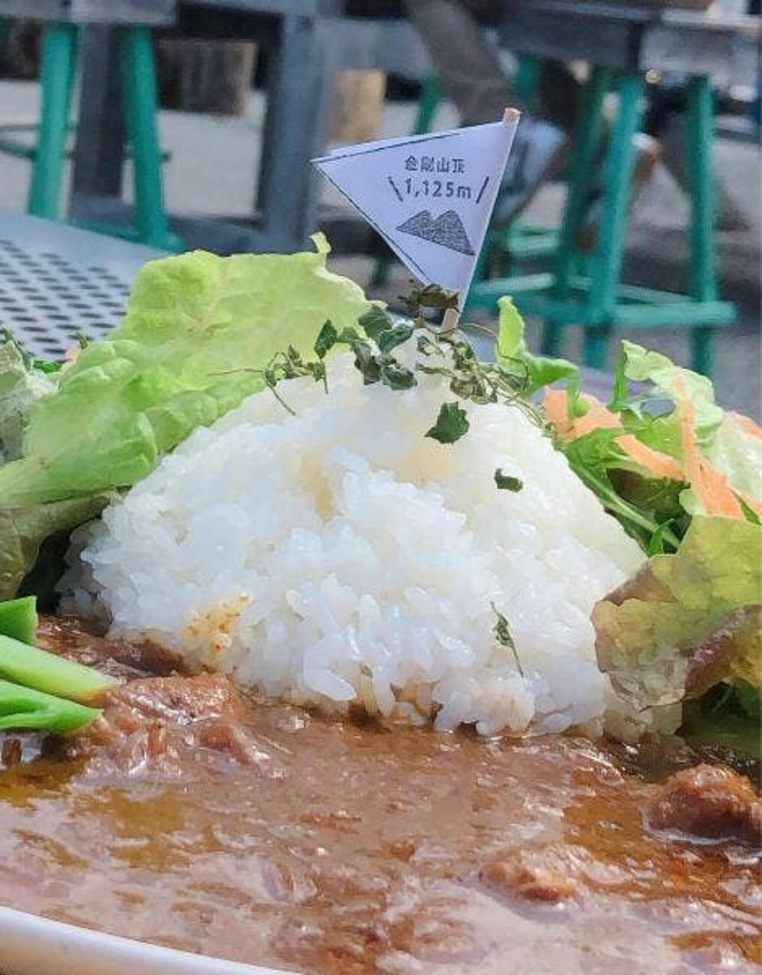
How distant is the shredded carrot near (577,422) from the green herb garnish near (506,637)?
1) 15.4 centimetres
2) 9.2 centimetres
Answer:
2
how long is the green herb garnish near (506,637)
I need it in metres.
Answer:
0.016 metres.
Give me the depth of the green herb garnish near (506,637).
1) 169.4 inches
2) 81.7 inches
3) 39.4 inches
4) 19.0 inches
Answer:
4
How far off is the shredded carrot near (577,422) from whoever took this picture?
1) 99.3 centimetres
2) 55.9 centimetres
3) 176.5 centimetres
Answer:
2
